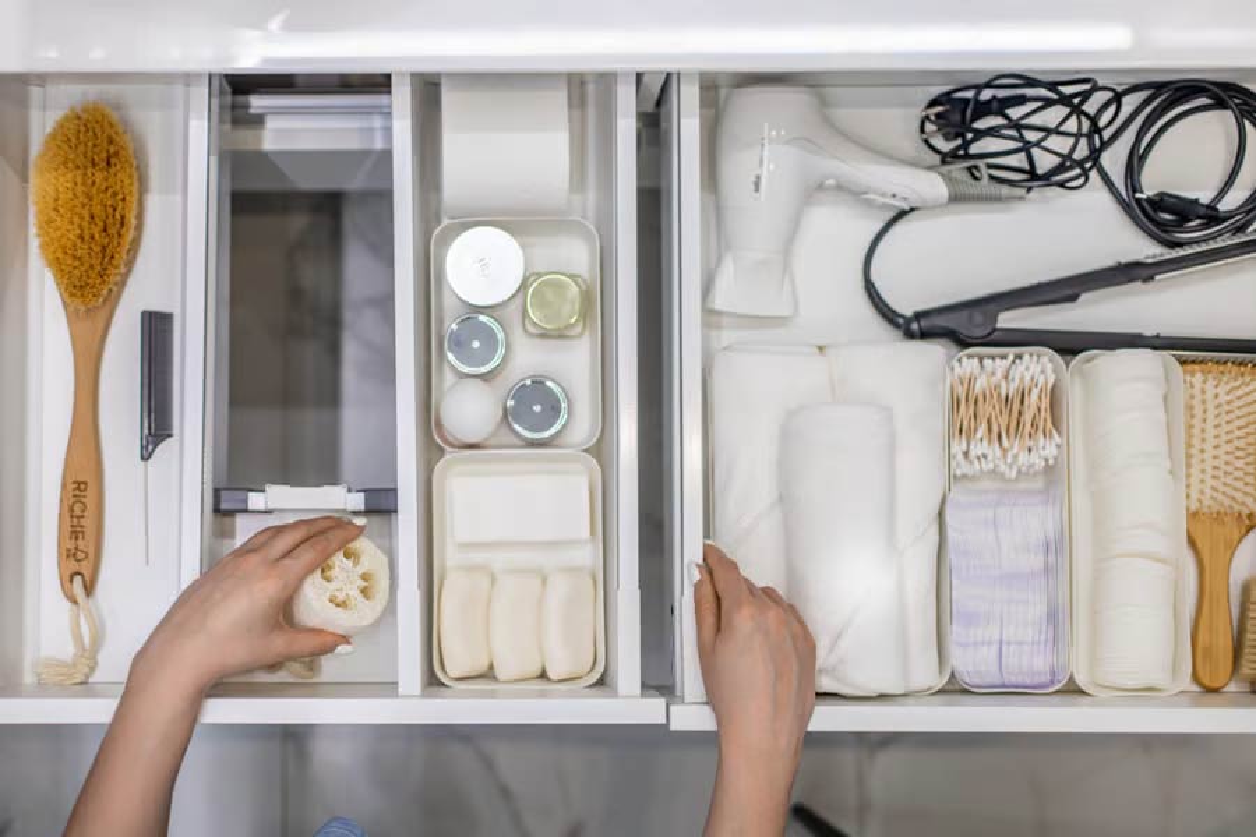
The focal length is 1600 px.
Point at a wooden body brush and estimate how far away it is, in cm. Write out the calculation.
Location: (90, 300)
Endpoints: (77, 681), (90, 103)
Apparent size = sqrt((90 - 77)^2 + (681 - 103)^2) = 578 px
True size: about 41.9 cm
Distance from the camera = focal length * true size / apparent size = 1600 * 41.9 / 578 = 116.0 cm
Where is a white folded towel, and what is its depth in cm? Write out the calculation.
Location: (913, 472)
Endpoints: (891, 343), (932, 687)
Apparent size = sqrt((932 - 891)^2 + (687 - 343)^2) = 346 px
True size: about 24.4 cm
Distance from the camera = focal length * true size / apparent size = 1600 * 24.4 / 346 = 112.8 cm
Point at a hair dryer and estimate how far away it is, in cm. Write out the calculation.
Location: (785, 182)
Endpoints: (720, 218), (1022, 190)
Apparent size = sqrt((1022 - 720)^2 + (218 - 190)^2) = 303 px
True size: about 21.9 cm
Distance from the camera = focal length * true size / apparent size = 1600 * 21.9 / 303 = 115.6 cm
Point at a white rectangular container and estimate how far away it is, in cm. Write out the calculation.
Location: (1086, 530)
Endpoints: (1100, 352), (1131, 695)
Apparent size = sqrt((1131 - 1100)^2 + (695 - 352)^2) = 344 px
True size: about 24.7 cm
Distance from the camera = focal length * true size / apparent size = 1600 * 24.7 / 344 = 114.9 cm
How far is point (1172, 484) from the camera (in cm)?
112.8
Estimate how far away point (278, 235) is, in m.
1.301
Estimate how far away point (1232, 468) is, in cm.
115.6
